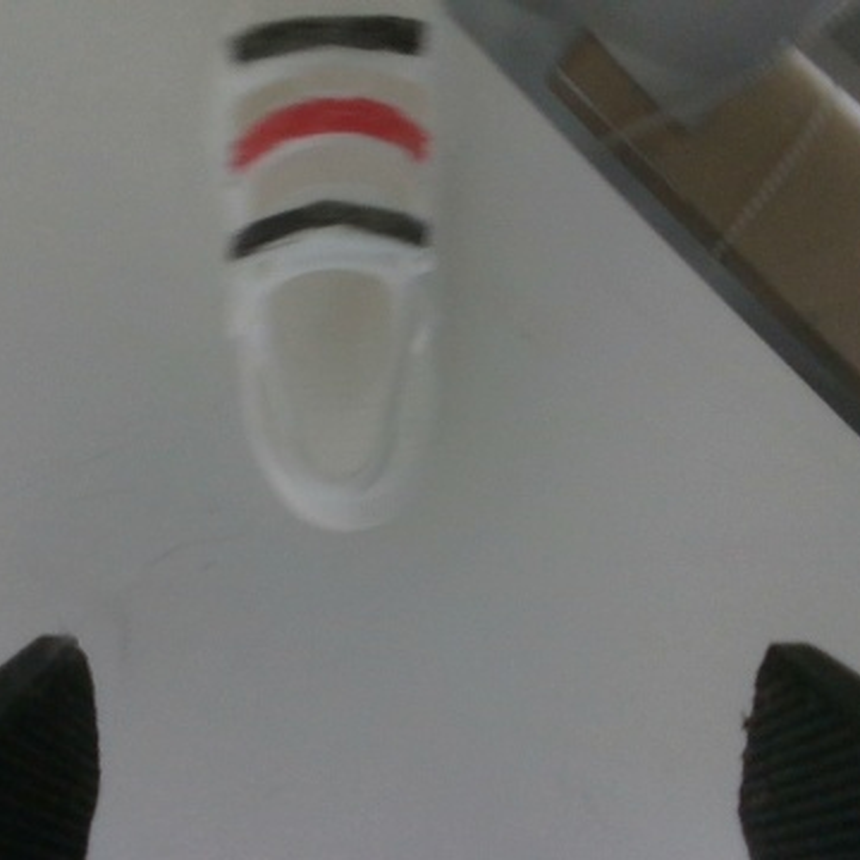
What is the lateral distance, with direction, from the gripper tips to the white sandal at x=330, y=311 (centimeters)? Around 1.2 cm left.
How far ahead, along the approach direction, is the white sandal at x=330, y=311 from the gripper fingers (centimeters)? It's 10.9 cm.
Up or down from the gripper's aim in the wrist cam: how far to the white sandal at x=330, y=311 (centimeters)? Target offset 2.1 cm up.
